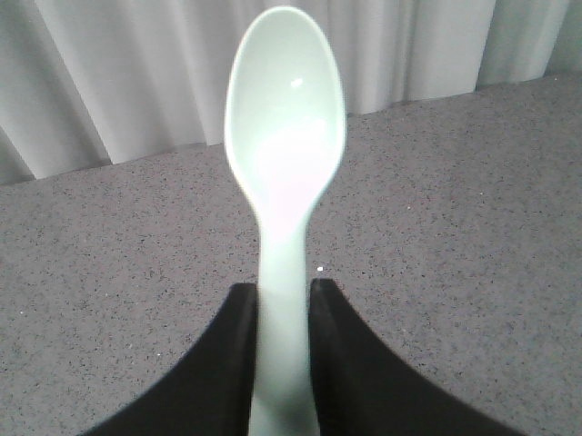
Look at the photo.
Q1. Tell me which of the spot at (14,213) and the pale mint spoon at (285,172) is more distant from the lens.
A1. spot at (14,213)

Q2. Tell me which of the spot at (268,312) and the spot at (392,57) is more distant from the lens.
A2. spot at (392,57)

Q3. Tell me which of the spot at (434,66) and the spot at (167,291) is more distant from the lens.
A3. spot at (434,66)

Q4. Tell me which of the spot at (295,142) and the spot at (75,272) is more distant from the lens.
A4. spot at (75,272)

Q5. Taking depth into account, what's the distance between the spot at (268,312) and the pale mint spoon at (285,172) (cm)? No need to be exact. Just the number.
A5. 5

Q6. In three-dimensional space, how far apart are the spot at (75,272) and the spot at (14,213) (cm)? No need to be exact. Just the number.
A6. 16

